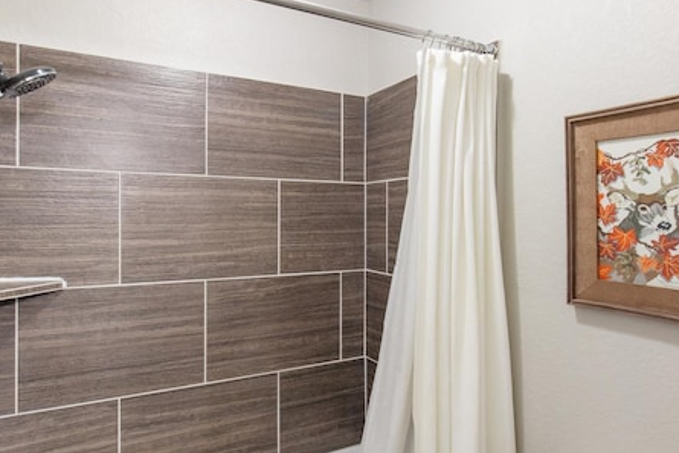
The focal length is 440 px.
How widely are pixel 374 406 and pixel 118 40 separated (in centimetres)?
151

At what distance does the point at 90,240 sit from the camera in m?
1.47

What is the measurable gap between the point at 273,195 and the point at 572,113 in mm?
1092

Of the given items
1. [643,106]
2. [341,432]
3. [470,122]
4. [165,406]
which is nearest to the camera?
[643,106]

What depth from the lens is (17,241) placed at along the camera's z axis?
1.38m

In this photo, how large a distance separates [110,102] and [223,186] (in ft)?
1.56

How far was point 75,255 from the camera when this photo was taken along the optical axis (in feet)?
4.77

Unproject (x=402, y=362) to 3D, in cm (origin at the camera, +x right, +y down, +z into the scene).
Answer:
(18, 40, 127)

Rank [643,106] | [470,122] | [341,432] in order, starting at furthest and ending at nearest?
[341,432] → [470,122] → [643,106]

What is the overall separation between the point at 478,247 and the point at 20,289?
134 cm

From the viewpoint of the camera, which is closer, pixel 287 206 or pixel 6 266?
pixel 6 266

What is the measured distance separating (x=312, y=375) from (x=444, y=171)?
109 centimetres

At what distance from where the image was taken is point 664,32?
3.33 feet

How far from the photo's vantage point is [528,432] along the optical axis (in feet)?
4.29

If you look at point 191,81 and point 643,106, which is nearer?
point 643,106

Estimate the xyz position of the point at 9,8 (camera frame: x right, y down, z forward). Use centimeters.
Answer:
(-106, -70, 139)

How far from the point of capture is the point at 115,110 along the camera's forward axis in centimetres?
152

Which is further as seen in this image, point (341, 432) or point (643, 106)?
point (341, 432)

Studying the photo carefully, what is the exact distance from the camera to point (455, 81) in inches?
51.2

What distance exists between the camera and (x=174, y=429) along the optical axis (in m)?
1.60

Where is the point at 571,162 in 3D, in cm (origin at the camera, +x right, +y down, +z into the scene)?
(62, -17, 119)

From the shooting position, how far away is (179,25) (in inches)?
64.5

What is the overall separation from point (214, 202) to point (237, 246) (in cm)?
19
